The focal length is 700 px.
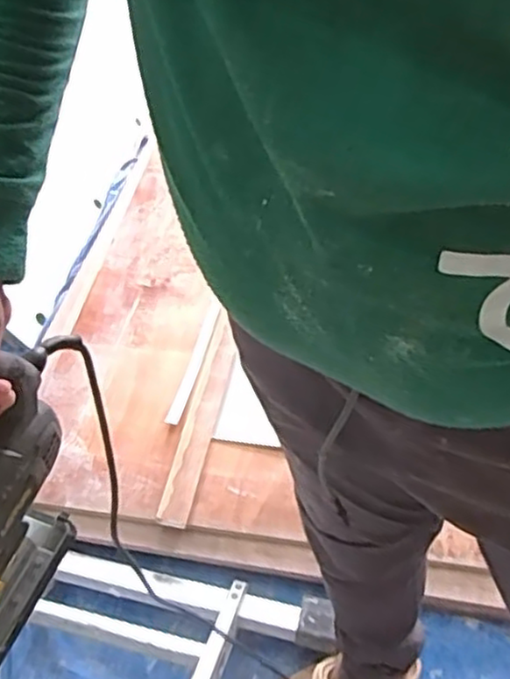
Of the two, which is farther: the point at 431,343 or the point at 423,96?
the point at 431,343

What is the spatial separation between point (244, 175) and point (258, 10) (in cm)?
6.1

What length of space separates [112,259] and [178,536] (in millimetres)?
815

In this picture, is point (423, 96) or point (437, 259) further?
point (437, 259)

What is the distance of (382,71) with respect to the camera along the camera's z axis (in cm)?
23.0

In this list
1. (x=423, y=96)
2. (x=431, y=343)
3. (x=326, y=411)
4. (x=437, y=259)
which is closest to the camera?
(x=423, y=96)

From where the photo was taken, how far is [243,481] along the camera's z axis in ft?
4.310

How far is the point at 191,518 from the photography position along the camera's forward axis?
125.1 cm

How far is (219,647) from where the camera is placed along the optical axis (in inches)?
39.88

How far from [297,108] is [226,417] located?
124.6 cm

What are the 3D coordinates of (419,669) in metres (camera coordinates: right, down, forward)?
(0.245, 0.502, 1.119)

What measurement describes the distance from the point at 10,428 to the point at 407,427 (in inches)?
10.56

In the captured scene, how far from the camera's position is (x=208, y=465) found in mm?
1325

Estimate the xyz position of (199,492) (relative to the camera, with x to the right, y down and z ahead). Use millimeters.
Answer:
(-106, 277, 1280)

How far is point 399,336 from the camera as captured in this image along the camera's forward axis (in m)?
0.294

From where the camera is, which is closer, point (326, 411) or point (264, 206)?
point (264, 206)

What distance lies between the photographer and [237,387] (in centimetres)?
148.0

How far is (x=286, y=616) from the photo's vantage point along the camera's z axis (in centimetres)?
115.6

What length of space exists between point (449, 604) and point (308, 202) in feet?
3.669

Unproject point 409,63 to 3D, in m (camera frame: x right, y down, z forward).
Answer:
(0.049, -0.089, 0.227)

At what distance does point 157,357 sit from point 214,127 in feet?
4.236

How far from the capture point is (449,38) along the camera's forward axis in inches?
8.71

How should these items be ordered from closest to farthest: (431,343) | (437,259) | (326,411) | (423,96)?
(423,96) → (437,259) → (431,343) → (326,411)
